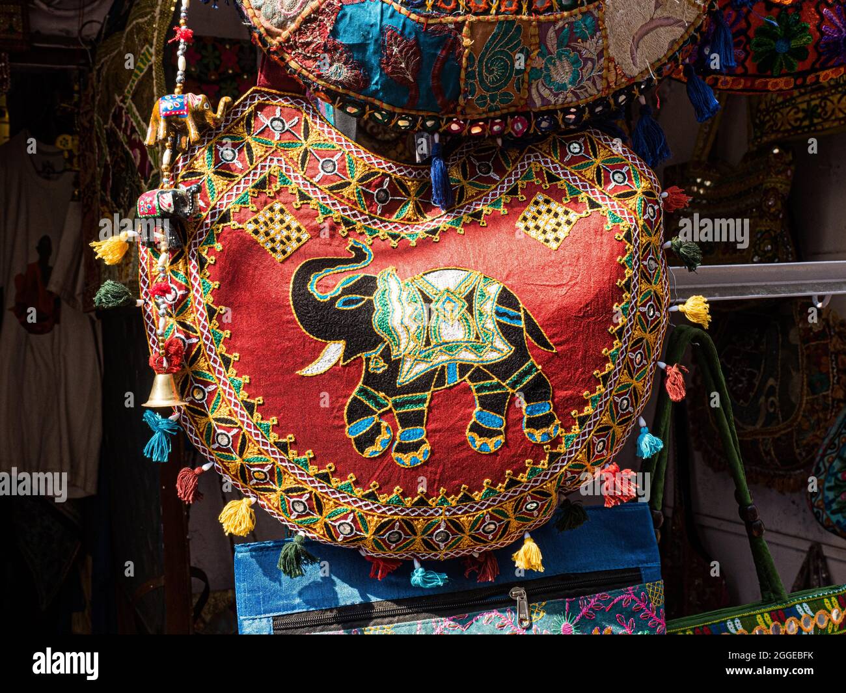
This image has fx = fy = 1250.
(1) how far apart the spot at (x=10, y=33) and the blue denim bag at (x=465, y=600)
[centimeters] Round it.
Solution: 68cm
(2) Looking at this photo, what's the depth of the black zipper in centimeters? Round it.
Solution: 97cm
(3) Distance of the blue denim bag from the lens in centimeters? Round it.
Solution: 98cm
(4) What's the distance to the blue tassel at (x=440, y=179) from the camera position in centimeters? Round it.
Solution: 93cm
